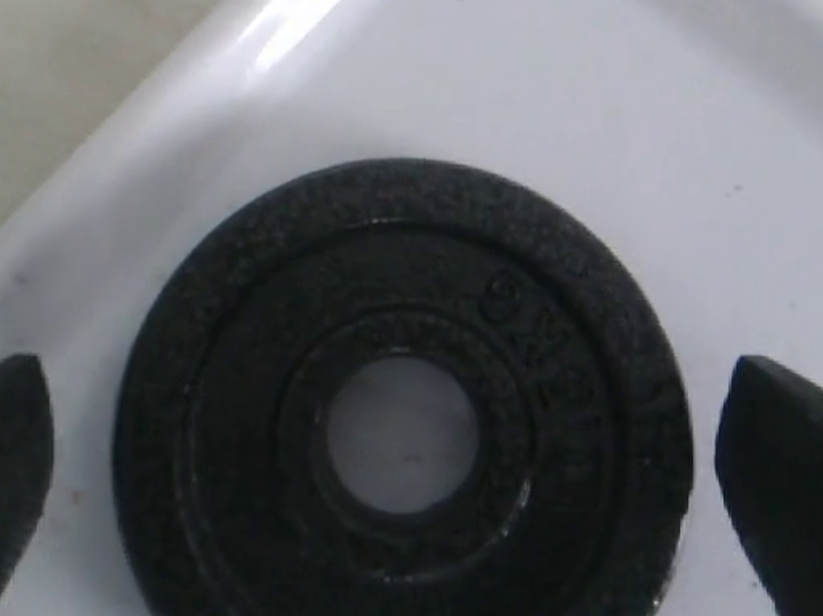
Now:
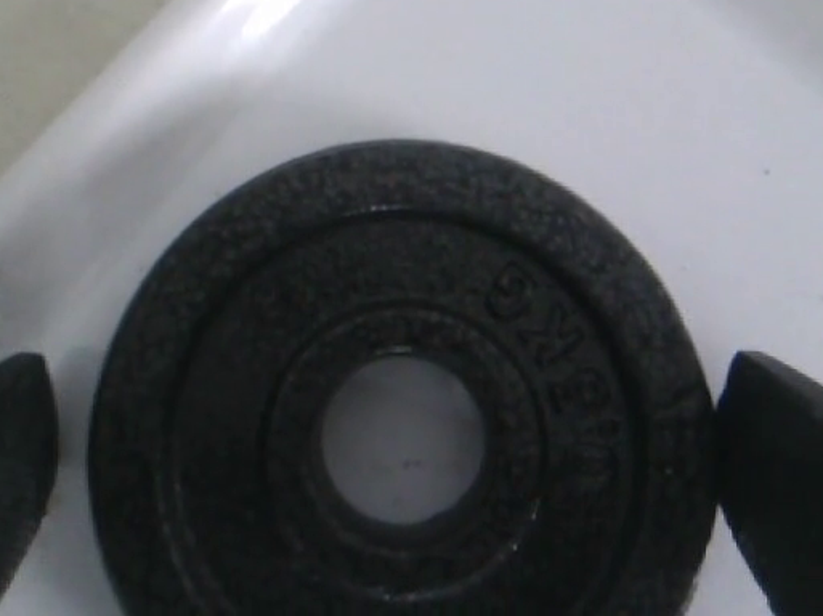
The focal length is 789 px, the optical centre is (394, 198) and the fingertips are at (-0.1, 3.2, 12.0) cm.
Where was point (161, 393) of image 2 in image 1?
[179, 391]
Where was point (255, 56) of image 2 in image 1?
[267, 84]
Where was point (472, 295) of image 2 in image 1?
[466, 300]
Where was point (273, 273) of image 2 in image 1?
[283, 280]
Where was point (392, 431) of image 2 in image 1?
[389, 428]
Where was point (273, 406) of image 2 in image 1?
[282, 403]
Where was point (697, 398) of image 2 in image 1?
[672, 395]
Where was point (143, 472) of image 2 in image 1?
[163, 463]
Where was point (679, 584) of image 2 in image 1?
[659, 565]
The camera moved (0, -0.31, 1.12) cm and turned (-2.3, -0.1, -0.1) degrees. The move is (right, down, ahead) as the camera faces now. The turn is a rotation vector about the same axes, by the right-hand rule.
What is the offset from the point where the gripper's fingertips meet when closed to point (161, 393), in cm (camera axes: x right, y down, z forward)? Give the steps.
Match in image 1: (179, 391)
Lens distortion: small
Corrected for the turn = (179, 391) rotated by (2.3, 0.1, 0.1) degrees = (182, 357)
Disparity in y = 357 - 393 = -36 px
Pixels from centre = 357 - 198 = 159 px
Depth = (focal length * move down - pixels from centre * move ahead) / disparity = (789 * (-0.31) - 159 * 1.12) / (-36) = (-244.59 - 178.08) / (-36) = -422.67 / (-36) = 11.7 cm
Right of the camera = (x - centre x) * depth / focal length = (161 - 394) * 11.7 / 789 = -3.5 cm
Down from the camera = (y - centre y) * depth / focal length = (393 - 198) * 11.7 / 789 = 2.9 cm
From the fingertips = (right, down, depth) - fingertips = (-3.5, 2.9, 11.7) - (-0.1, 3.2, 12.0) = (-3.4, -0.3, -0.3) cm
Between the fingers? maybe
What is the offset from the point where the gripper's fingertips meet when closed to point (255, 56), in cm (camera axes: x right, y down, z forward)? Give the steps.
Match in image 1: (267, 84)
Lens distortion: small, but the shift is too small to rely on once the turn is undone
Estimated depth: about 13.5 cm
Right of the camera = (x - centre x) * depth / focal length = (255 - 394) * 13.5 / 789 = -2.4 cm
Down from the camera = (y - centre y) * depth / focal length = (56 - 198) * 13.5 / 789 = -2.4 cm
From the fingertips = (right, down, depth) - fingertips = (-2.4, -2.4, 13.5) - (-0.1, 3.2, 12.0) = (-2.3, -5.6, 1.5) cm
Between the fingers? no
